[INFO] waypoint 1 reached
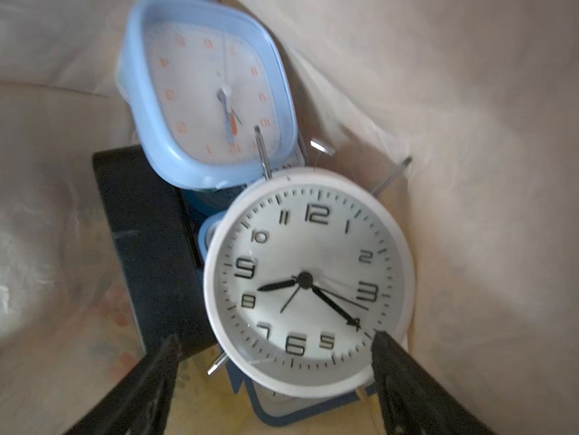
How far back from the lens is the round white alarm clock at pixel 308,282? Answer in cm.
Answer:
12.7
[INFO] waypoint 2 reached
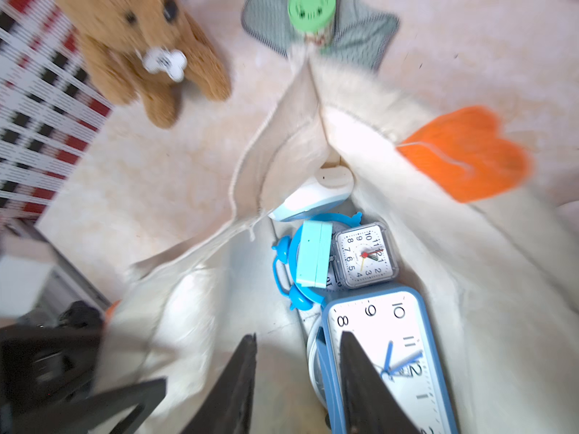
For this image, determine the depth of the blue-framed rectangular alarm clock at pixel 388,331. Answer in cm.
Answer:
23.6
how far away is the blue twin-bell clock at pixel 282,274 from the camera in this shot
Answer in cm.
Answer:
33.8
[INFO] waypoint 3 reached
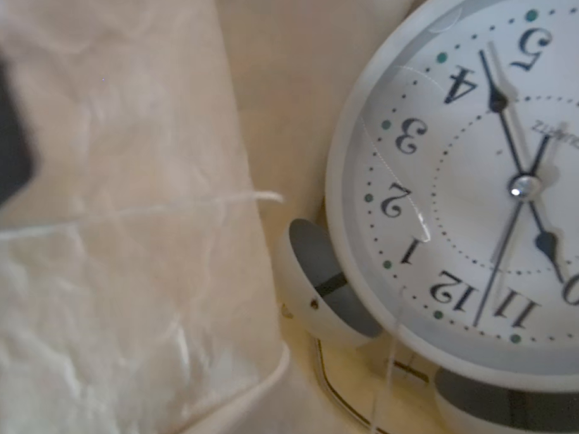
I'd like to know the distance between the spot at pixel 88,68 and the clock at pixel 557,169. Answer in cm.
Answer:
13.3
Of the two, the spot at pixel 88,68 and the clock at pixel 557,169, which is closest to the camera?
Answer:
spot at pixel 88,68
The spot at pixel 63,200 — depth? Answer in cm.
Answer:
6.3
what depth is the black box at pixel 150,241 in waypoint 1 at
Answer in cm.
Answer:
15.4
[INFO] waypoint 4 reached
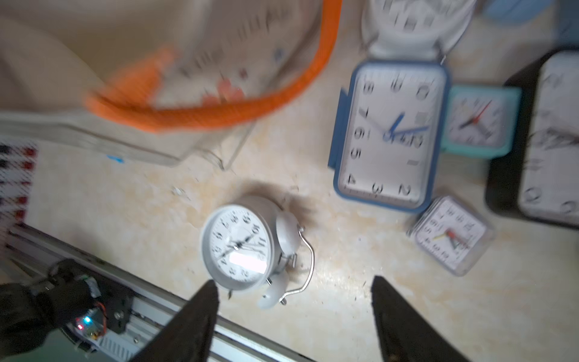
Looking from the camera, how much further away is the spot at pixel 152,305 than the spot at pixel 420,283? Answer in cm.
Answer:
10.2
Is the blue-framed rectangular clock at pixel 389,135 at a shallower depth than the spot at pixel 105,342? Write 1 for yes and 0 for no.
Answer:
1
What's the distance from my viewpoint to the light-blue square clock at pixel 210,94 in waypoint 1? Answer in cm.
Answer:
12.6
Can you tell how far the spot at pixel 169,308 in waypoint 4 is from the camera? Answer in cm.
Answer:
32.7
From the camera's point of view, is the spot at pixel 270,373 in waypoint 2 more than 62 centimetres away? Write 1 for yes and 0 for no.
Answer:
0
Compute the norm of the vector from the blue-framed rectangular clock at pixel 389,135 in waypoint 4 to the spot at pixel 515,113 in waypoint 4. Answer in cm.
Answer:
11.4
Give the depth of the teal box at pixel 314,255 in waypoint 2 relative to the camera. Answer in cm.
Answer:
24.5
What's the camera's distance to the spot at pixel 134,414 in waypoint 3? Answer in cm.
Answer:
6.6
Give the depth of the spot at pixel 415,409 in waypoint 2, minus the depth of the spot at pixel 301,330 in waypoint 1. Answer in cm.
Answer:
9.3
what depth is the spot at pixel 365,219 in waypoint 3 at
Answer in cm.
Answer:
16.0
